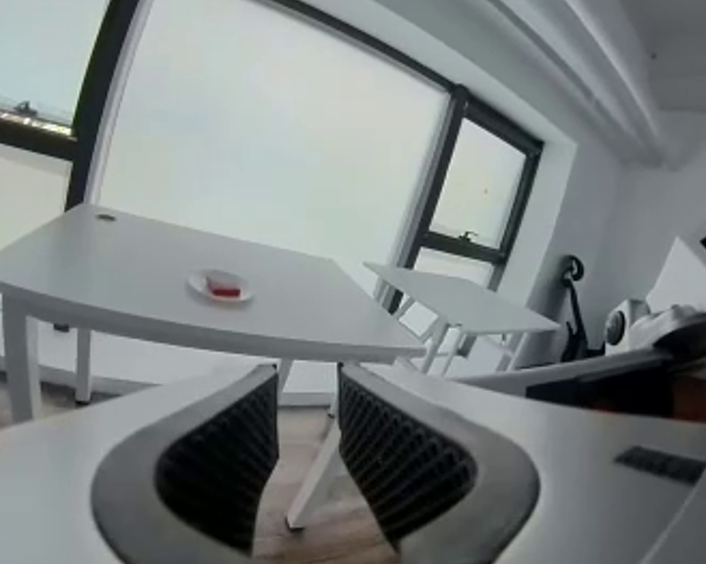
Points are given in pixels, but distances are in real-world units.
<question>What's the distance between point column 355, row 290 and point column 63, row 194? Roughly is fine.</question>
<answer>They're about 4ft apart.</answer>
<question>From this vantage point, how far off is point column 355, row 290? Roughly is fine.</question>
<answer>About 3ft from the camera.</answer>
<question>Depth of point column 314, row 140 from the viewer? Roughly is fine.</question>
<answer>Depth: 4ft.</answer>
